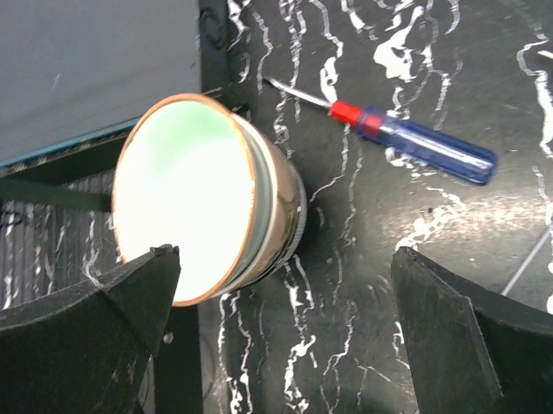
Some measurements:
Sideways adjustment for the blue-handled screwdriver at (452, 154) in inches? Reply in plain English.

Probably 4.2 inches to the right.

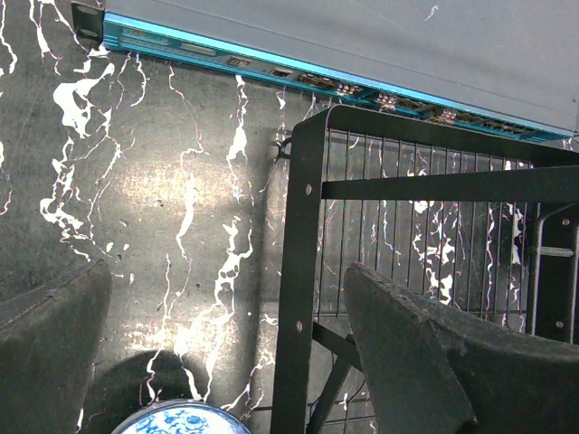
Sideways adjustment for the blue-patterned bowl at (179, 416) in inches? Reply in plain English.

Probably 1.4 inches to the left.

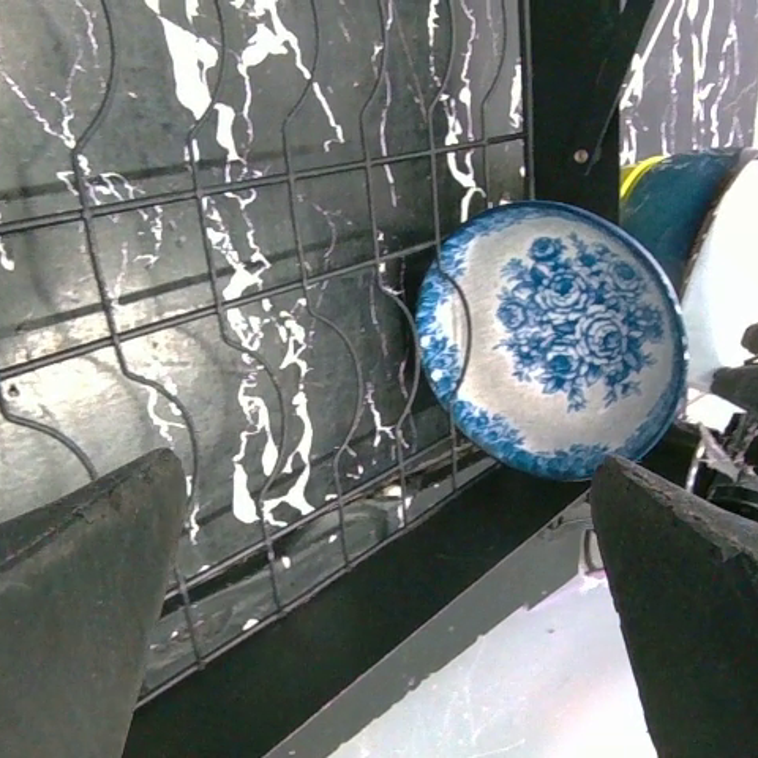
Sideways adjustment for the blue-white patterned bowl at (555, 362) in inches? Reply in plain English.

Probably 2.9 inches to the right.

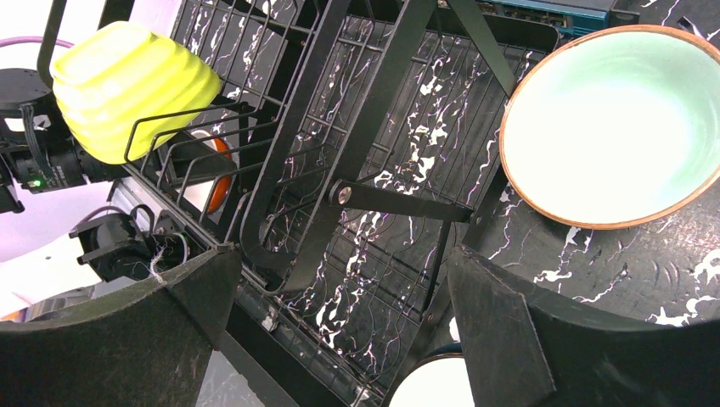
Sideways adjustment for the bowl at (610, 125) in inches? Reply in plain English.

Probably 6.3 inches to the right.

